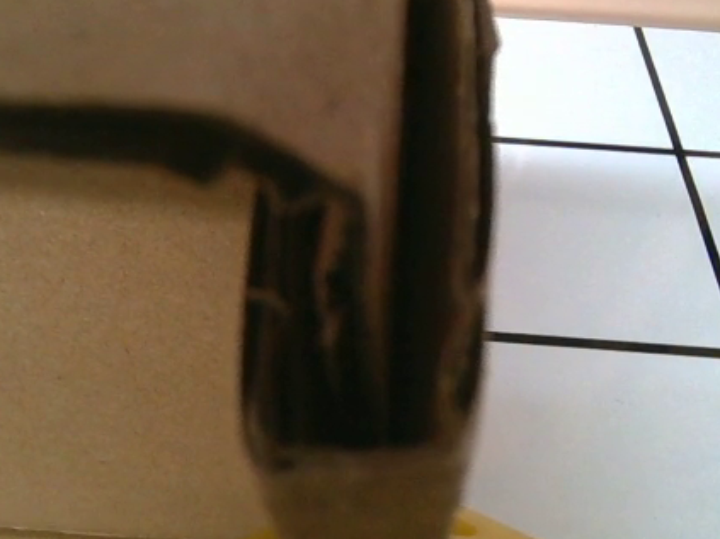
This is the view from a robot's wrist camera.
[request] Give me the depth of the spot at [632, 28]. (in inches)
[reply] 13.4 inches
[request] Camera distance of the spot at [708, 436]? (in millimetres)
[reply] 195 millimetres
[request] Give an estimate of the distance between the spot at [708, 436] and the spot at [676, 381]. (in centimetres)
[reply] 1.9 centimetres
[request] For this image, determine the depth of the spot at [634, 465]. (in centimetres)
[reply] 18.8 centimetres
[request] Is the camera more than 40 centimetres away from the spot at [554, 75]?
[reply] no
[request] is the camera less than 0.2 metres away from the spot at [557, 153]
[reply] no
